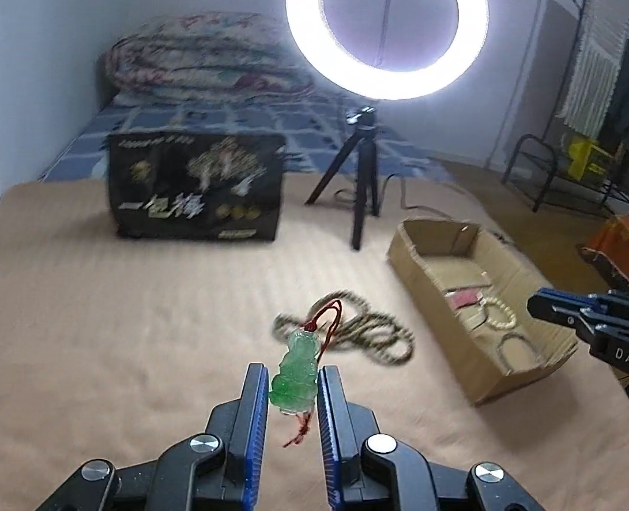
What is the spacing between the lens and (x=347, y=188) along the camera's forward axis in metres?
0.678

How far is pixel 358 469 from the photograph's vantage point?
0.229ft

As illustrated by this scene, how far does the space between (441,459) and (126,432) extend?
0.941ft

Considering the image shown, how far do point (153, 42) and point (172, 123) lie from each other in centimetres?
32.0

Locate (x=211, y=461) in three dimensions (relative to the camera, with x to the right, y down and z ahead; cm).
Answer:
(-2.2, 4.5, 6.6)

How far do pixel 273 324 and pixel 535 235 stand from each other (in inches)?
64.73

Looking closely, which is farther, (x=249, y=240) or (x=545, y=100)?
(x=545, y=100)

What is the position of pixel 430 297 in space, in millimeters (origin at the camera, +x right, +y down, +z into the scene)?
(137, 48, 399)

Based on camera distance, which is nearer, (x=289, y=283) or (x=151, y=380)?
(x=151, y=380)

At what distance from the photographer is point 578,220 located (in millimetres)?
1899

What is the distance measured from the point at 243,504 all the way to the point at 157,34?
3.934 ft

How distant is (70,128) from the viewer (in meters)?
0.748

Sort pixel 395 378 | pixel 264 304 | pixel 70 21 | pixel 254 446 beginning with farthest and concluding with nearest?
pixel 70 21 > pixel 264 304 > pixel 395 378 > pixel 254 446

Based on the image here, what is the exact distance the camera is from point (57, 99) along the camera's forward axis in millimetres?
639

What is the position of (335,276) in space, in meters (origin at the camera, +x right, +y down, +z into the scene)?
(0.028, 0.027, 0.462)

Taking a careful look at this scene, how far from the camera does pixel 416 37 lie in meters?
0.396

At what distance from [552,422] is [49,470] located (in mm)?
528

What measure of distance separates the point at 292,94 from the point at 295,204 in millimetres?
763

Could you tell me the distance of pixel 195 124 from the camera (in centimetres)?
88.9

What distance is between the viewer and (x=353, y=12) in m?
0.377

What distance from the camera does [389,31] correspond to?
395mm

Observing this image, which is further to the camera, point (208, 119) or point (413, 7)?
point (208, 119)

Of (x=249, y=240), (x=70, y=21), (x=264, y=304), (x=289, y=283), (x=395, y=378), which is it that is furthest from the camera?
(x=70, y=21)
